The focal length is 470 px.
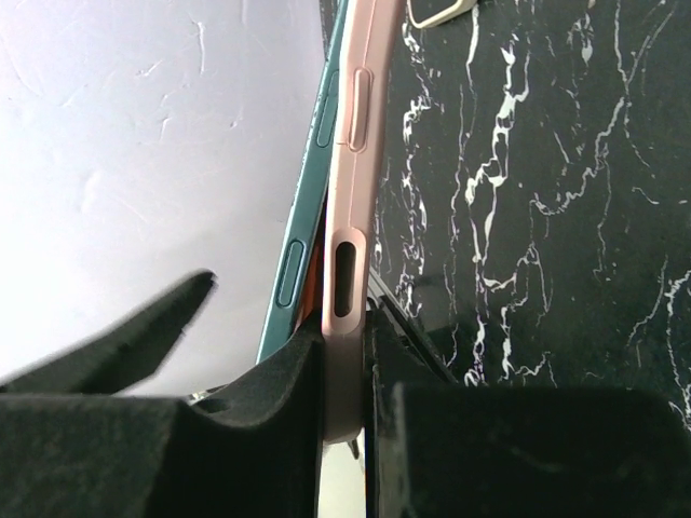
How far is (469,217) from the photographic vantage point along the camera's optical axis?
328 mm

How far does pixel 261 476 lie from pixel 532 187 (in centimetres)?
23.8

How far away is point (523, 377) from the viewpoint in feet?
1.003

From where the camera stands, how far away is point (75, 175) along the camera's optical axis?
59.1cm

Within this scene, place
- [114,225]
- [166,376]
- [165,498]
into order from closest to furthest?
1. [165,498]
2. [114,225]
3. [166,376]

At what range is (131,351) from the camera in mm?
176

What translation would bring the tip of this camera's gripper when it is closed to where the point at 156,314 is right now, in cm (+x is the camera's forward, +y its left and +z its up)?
(2.5, 6.9, -0.1)

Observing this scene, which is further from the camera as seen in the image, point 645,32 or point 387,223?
point 387,223

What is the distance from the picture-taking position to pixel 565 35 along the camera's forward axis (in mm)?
207

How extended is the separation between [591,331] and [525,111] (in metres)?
0.121

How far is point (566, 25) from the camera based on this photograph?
0.205 m

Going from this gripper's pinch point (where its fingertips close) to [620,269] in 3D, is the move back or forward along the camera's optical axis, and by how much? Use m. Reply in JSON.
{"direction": "forward", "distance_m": 0.056}

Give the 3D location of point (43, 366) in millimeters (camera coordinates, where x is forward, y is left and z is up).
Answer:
(170, 107, -38)

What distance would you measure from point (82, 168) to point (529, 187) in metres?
0.545

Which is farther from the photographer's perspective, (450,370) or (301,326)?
(450,370)

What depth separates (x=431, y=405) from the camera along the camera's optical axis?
3.4 cm

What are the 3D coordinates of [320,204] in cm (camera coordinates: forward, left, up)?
(12.1, 0.6, 1.4)

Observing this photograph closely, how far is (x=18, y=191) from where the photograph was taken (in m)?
0.580

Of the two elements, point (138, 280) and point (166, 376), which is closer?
point (138, 280)

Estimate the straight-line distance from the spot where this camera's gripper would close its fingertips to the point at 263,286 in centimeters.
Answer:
60.9

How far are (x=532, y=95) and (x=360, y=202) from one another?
16.9 centimetres

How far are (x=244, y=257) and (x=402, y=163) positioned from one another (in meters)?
0.360

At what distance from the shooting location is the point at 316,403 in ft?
0.347

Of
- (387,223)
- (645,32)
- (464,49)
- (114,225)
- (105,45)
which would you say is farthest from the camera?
(114,225)

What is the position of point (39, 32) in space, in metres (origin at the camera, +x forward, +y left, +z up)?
(0.519, 0.328, 0.243)

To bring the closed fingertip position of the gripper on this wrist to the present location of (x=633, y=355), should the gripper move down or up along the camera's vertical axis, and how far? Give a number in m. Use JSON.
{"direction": "down", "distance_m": 0.026}

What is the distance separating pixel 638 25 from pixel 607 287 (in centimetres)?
11.3
